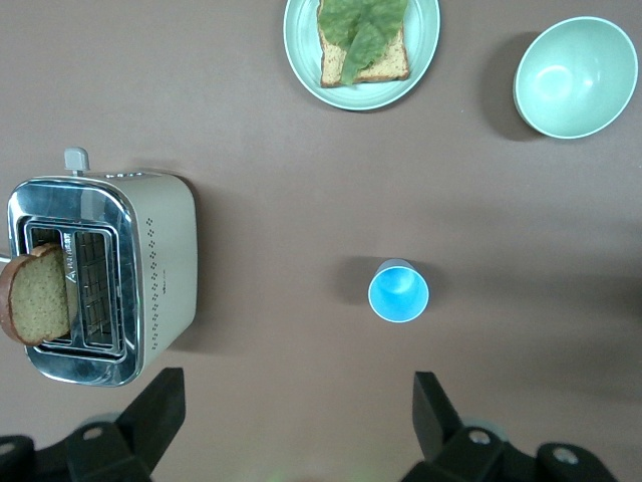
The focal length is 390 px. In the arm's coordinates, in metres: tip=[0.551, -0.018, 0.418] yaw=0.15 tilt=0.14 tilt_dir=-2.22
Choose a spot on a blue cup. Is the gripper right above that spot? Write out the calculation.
Blue cup: pixel (397, 291)
Where the gripper would land: (345, 235)
Offset right in the picture ≈ 0.077 m
Offset up in the picture ≈ -0.080 m
Picture right, in the arm's axes = (cos(yaw), sin(yaw)) = (cos(0.15), sin(0.15)) = (0.989, 0.149)
Picture up, in the arm's axes = (-sin(yaw), cos(yaw)) = (-0.149, 0.989)
Move = offset right × picture right + offset up × picture up = 0.077 × (0.989, 0.149) + (-0.080) × (-0.149, 0.989) = (0.088, -0.068) m
Target = tip + move = (0.551, -0.018) + (0.088, -0.068) = (0.639, -0.086) m
Length of the move = √(0.088² + (-0.068)²) = 0.111 m
Lined up (within 0.02 m)? 0.111 ≥ 0.02, so no
